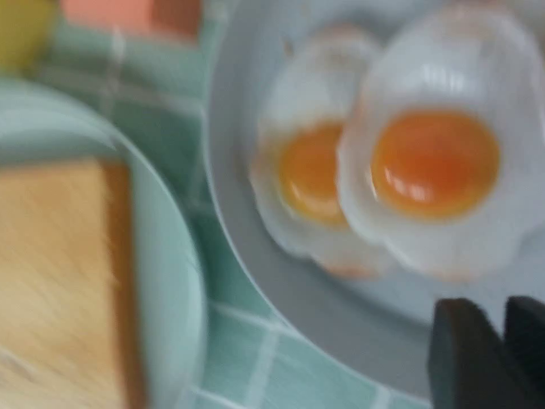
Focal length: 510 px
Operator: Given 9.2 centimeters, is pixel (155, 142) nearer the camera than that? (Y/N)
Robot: N
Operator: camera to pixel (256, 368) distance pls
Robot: approx. 21.8 centimeters
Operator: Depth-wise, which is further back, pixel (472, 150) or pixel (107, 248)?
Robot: pixel (107, 248)
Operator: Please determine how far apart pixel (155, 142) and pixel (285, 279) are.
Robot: approx. 8.4 centimeters
